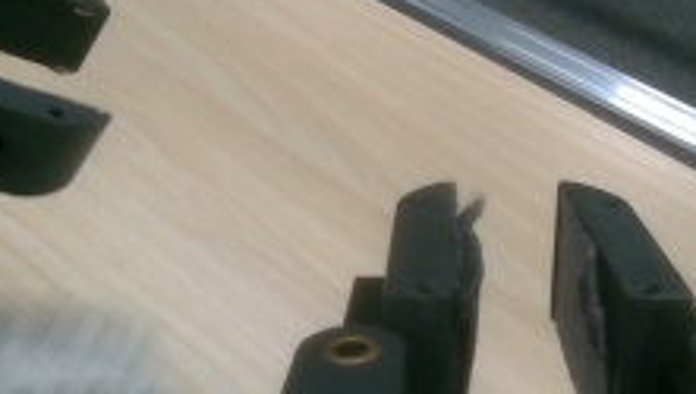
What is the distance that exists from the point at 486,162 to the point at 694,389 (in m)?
0.30

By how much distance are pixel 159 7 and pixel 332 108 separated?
136 millimetres

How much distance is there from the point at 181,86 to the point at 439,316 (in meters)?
0.35

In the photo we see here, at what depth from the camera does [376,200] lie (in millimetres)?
350

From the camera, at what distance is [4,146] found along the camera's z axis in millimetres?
147

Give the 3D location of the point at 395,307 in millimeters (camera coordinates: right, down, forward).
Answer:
(5, 12, 75)

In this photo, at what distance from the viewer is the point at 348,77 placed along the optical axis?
39.7cm

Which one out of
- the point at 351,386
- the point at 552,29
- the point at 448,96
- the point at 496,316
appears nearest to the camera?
the point at 351,386

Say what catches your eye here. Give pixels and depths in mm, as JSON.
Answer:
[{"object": "metal rail", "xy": [659, 115], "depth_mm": 1140}]

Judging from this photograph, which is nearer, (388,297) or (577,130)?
(388,297)

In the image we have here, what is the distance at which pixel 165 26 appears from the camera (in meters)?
0.43

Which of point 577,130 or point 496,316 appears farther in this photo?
point 577,130

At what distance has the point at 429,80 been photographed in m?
0.39

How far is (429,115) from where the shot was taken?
378mm

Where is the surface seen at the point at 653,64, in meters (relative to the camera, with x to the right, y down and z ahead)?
(0.579, -0.251, 1.231)

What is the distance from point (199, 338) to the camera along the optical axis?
12.47 inches

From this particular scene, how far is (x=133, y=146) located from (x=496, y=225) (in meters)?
0.19

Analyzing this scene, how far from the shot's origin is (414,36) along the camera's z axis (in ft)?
1.35
